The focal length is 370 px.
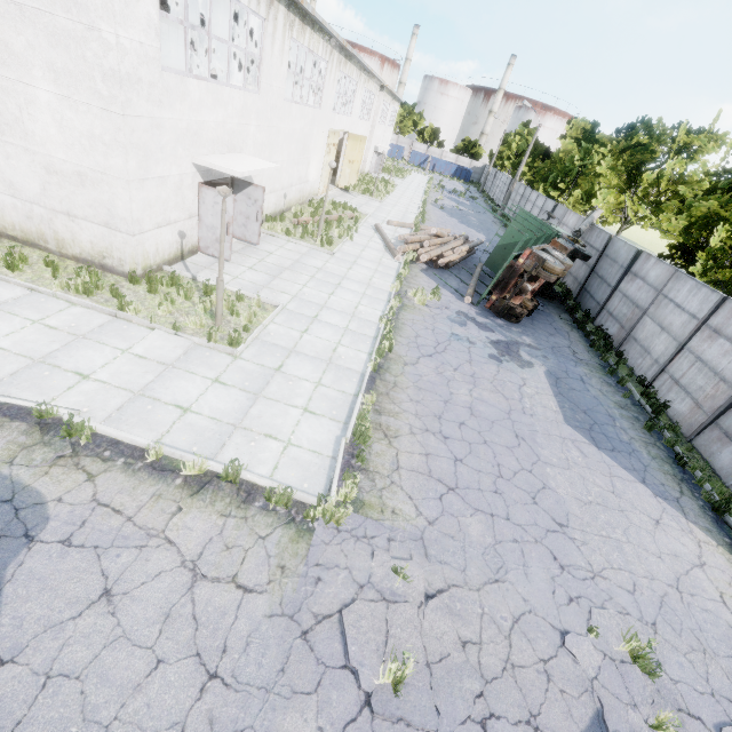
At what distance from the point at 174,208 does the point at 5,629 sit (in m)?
10.2

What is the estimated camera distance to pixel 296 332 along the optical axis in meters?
10.2

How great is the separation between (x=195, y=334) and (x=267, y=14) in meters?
11.4

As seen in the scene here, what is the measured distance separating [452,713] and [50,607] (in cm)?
473

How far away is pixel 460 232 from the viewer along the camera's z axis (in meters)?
28.0

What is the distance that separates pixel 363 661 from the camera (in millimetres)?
4422

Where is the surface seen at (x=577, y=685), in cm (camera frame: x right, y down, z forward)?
(281, 425, 487)

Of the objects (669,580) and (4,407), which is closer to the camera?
(4,407)

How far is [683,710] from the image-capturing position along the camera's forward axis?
4965mm

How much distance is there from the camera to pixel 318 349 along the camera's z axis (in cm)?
979

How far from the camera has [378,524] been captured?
19.8 ft

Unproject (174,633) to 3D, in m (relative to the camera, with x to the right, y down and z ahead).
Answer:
(-2.21, 3.08, 4.21)

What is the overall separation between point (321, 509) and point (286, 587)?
3.81 feet

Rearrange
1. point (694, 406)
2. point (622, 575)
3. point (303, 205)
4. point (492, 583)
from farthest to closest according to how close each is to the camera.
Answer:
1. point (303, 205)
2. point (694, 406)
3. point (622, 575)
4. point (492, 583)

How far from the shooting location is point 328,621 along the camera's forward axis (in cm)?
471

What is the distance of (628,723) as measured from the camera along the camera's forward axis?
4.68m

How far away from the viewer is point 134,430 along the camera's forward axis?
6.26 m

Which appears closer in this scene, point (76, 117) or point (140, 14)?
point (140, 14)

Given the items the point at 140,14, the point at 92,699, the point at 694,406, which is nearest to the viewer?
the point at 92,699

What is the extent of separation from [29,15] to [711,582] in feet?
56.7

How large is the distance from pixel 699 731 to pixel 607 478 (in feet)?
14.9

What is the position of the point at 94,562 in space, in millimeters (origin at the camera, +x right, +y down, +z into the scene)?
(-3392, 2449, 4570)

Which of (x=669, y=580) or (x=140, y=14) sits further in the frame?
(x=140, y=14)
